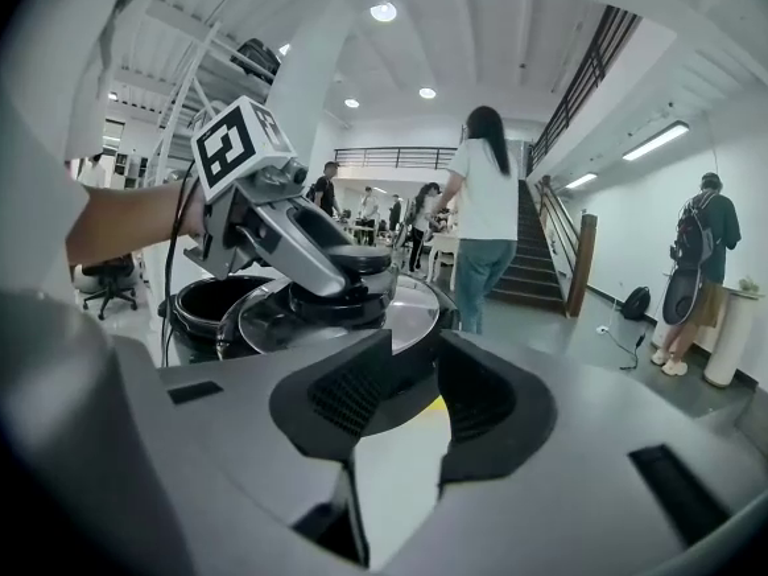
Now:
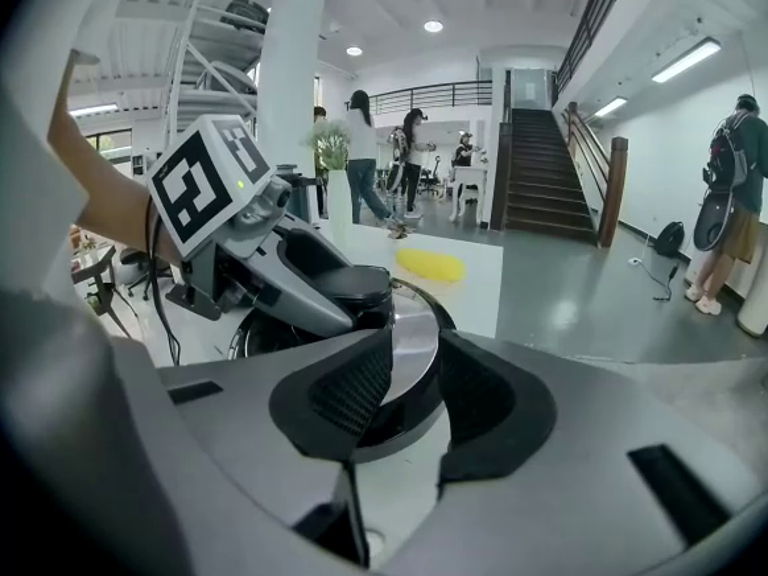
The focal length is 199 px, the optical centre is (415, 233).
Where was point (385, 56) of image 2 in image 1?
[380, 113]
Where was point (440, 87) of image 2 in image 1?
[425, 150]
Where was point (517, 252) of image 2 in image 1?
[490, 319]
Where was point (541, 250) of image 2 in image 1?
[512, 322]
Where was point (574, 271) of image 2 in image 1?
[544, 339]
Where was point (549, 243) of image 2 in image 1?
[520, 314]
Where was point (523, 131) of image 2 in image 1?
hidden
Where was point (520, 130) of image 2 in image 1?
hidden
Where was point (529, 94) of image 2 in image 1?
hidden
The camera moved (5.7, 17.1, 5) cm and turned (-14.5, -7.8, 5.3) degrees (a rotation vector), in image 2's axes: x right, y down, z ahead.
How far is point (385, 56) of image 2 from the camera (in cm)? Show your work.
Same point in image 1: (380, 113)
Lens distortion: too large to triangulate
Estimated depth ≈ 587.9 cm
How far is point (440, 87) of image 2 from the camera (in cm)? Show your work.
Same point in image 1: (425, 150)
Lens distortion: too large to triangulate
Estimated depth ≈ 588.3 cm
